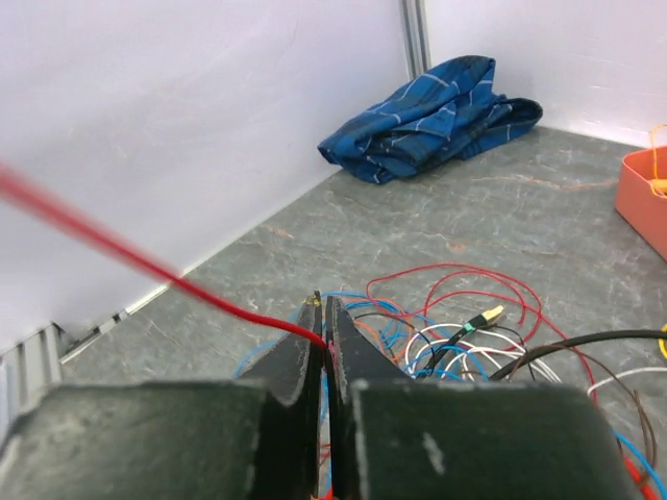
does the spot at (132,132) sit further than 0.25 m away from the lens Yes
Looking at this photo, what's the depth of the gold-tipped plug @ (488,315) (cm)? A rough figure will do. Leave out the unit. 37
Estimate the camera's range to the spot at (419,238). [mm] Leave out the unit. 489
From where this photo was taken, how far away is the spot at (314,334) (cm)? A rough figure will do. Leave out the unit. 10
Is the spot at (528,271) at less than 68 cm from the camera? Yes
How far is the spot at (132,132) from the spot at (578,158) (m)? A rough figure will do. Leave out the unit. 0.57
